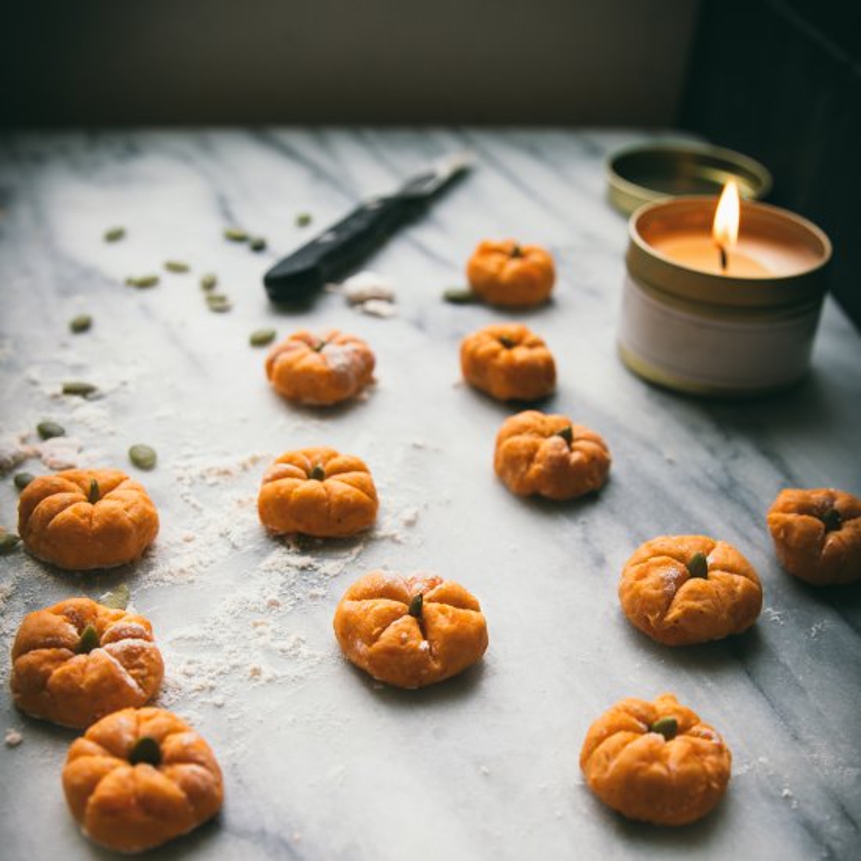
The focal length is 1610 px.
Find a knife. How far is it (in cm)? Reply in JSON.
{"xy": [359, 234], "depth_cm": 68.1}
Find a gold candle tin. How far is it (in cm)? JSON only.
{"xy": [719, 304], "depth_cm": 58.3}
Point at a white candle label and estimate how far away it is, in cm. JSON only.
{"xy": [716, 343], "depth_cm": 59.3}
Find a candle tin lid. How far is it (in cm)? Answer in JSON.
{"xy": [680, 172], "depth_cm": 76.0}
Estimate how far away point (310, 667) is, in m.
0.493
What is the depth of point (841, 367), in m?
0.633
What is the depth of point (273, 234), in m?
0.712
